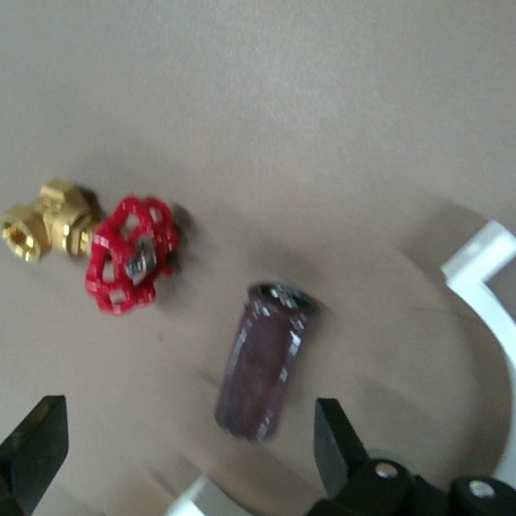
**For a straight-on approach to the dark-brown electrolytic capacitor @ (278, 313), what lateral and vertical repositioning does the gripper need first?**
34 millimeters to the right / 39 millimeters up

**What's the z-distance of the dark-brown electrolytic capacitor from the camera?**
173 millimeters

